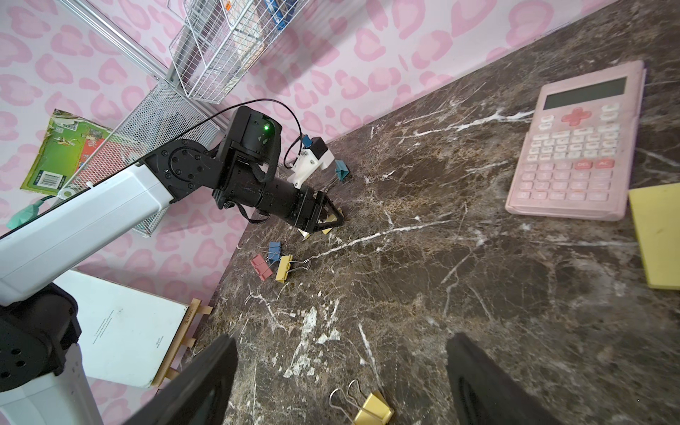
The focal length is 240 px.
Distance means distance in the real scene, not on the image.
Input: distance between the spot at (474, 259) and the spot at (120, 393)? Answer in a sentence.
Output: The vector from the spot at (474, 259) to the spot at (120, 393) has a length of 863 mm.
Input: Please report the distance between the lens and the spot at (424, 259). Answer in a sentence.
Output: The spot at (424, 259) lies at roughly 302 mm from the camera.
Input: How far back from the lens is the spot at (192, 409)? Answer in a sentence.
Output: The spot at (192, 409) has a depth from the camera of 69 mm.
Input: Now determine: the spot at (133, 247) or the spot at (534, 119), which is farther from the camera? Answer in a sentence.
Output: Out of the spot at (133, 247) and the spot at (534, 119), the one further from the camera is the spot at (133, 247).
